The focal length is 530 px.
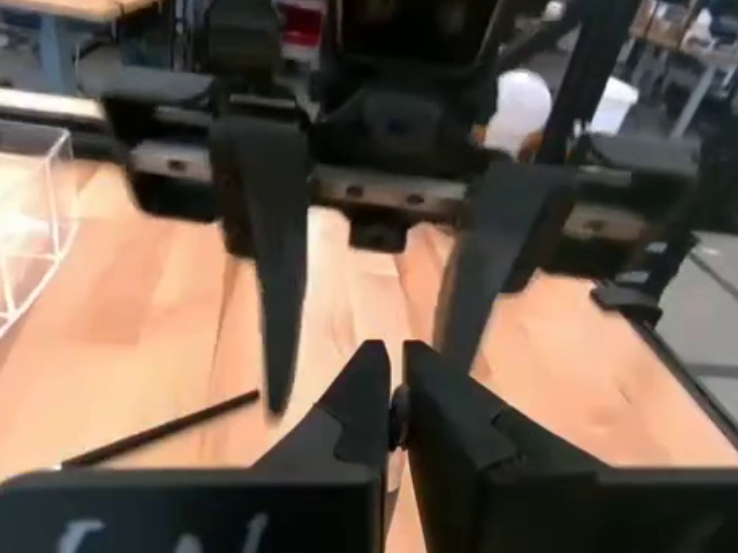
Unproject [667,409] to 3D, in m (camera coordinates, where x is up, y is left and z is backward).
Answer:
(-0.091, -0.203, -0.361)

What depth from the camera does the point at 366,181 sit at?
0.167 m

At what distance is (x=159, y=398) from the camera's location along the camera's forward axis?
284 mm

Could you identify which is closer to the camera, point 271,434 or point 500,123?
point 271,434

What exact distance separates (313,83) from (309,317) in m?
0.227

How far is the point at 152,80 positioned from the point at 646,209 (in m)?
0.154

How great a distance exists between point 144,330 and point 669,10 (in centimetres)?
479.4

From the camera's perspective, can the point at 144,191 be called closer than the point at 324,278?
Yes

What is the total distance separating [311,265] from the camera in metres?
0.426

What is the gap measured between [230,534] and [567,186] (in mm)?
136

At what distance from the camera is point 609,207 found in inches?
6.57

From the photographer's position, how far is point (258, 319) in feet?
1.173

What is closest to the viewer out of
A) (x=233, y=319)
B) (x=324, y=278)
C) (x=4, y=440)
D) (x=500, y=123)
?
(x=4, y=440)

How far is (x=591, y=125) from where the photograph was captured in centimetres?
56.3

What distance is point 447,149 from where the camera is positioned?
164 millimetres

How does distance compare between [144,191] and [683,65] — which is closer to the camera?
[144,191]

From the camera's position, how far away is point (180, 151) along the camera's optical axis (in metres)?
0.158

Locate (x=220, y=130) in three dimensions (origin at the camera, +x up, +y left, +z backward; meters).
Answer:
(0.040, 0.041, -0.142)

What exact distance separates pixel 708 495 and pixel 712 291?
2861mm

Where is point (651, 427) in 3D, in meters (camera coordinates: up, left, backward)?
(-0.098, -0.182, -0.343)

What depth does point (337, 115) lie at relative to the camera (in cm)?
16.0

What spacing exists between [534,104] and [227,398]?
1.147 feet

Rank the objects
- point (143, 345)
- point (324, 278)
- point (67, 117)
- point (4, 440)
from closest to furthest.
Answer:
point (4, 440) → point (143, 345) → point (324, 278) → point (67, 117)
